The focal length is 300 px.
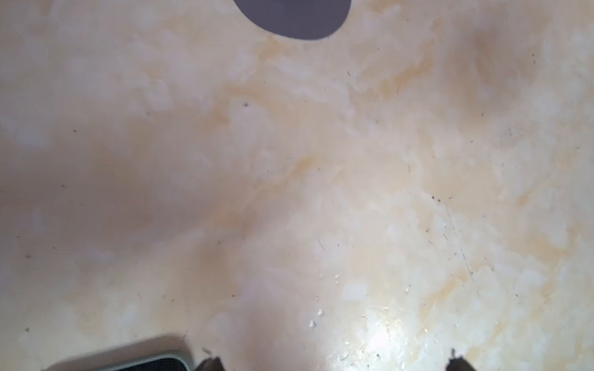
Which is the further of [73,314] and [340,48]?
[340,48]

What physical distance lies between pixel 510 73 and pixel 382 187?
0.145 metres

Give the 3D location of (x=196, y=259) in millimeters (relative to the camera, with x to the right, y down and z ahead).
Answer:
(-58, 41, 180)

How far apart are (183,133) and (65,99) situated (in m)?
0.060

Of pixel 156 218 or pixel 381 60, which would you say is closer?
pixel 156 218

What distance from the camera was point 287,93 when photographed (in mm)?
199

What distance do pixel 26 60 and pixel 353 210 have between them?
195mm

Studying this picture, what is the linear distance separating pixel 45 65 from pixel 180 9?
0.076m

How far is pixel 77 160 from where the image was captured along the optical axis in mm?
177

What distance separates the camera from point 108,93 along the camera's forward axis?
183 millimetres

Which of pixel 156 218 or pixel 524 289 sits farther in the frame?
pixel 524 289

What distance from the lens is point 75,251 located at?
172mm

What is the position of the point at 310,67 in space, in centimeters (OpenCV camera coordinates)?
(1.0, -7.3, 20.3)

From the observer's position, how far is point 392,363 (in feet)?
0.625

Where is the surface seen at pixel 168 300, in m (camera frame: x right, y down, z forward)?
(-0.072, 0.062, 0.176)

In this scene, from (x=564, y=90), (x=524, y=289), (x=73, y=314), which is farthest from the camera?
(x=564, y=90)

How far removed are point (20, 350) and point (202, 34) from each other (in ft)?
0.608

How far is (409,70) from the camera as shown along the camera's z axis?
0.215 m

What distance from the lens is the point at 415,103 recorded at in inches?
8.39

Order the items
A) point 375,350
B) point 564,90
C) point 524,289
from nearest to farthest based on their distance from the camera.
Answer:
point 375,350 < point 524,289 < point 564,90

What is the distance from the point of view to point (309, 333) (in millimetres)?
185

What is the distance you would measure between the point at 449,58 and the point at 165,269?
0.237 m

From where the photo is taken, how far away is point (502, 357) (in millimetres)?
203
